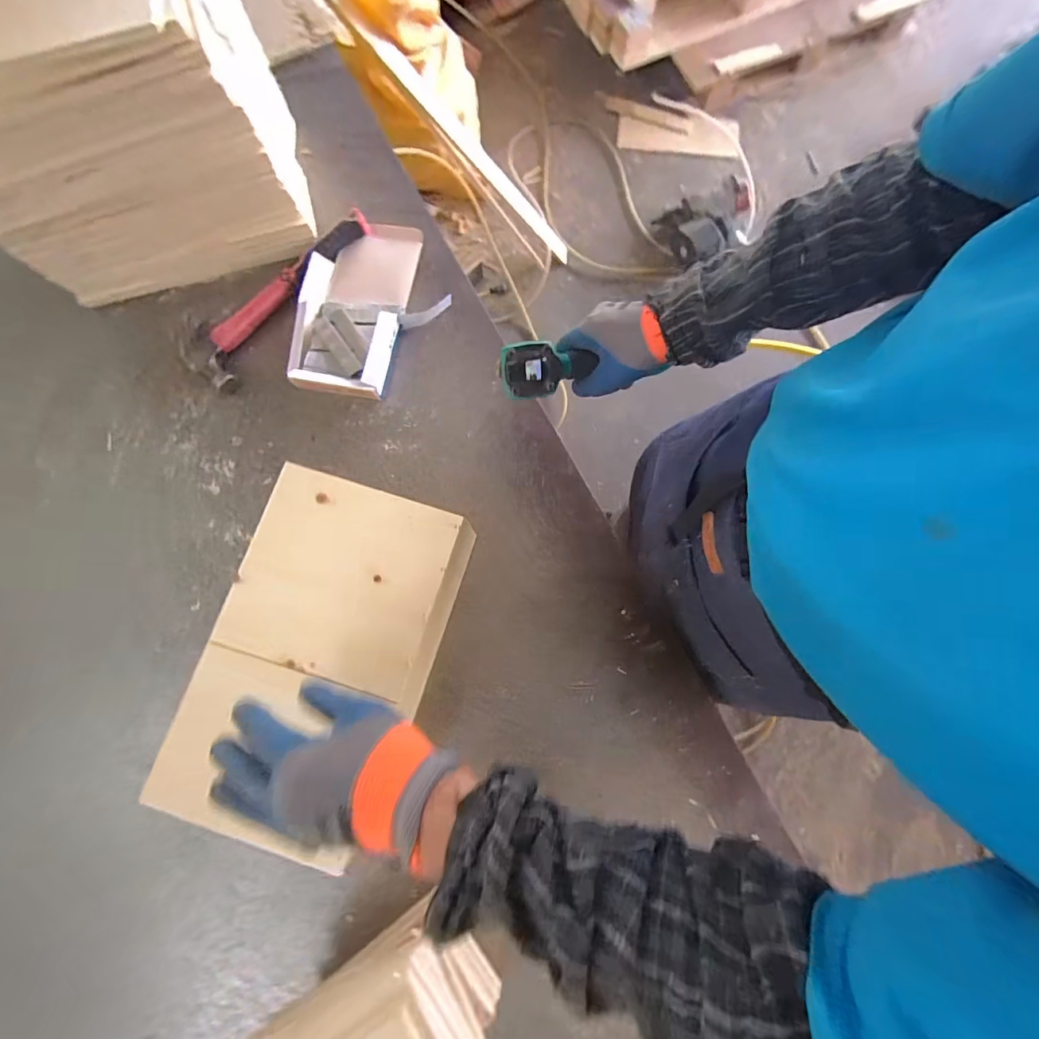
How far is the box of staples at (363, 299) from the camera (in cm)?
65.6
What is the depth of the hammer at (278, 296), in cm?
65.6
